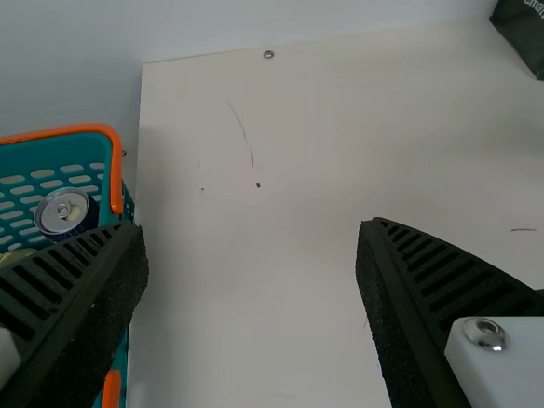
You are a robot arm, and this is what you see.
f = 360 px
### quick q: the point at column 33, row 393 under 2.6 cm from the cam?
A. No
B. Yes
A

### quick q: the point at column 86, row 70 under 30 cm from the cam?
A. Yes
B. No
B

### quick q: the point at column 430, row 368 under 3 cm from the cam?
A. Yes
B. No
B

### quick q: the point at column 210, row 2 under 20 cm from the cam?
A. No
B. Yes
A

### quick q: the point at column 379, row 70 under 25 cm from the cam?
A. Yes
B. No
B

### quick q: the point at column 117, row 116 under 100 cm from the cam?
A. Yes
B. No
A

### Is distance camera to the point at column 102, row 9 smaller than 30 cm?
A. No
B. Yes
A

